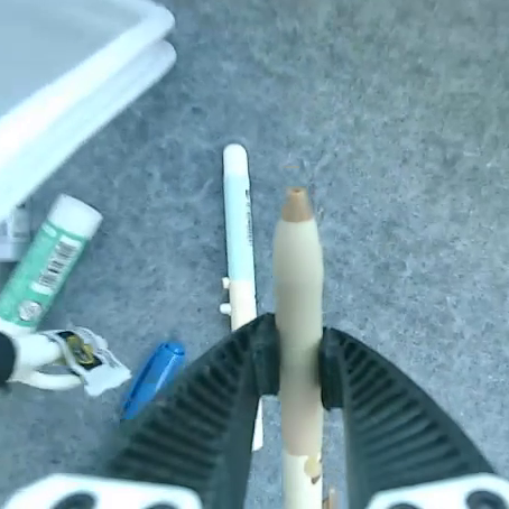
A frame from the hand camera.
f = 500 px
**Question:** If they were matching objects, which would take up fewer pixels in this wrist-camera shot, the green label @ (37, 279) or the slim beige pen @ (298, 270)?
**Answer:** the green label

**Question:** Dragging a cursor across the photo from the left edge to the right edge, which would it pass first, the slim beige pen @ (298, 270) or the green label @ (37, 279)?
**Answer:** the green label

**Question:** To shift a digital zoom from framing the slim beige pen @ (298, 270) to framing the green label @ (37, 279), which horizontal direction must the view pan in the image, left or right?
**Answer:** left

